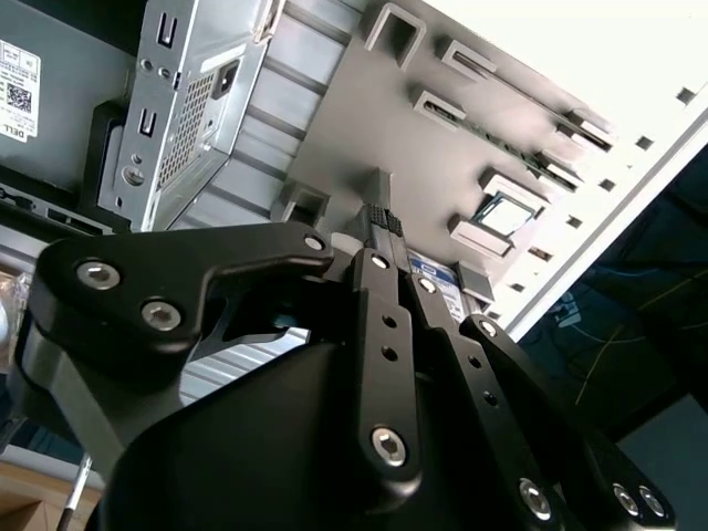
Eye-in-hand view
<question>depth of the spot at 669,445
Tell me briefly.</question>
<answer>Estimated at 155.9cm.</answer>
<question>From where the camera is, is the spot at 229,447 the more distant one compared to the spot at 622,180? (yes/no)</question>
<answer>No</answer>
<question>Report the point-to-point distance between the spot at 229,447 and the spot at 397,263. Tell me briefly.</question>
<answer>8.9cm or so.</answer>
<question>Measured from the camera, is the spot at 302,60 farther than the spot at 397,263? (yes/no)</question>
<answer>Yes</answer>
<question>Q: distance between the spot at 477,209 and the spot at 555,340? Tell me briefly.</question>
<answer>Looks like 131.8cm.</answer>
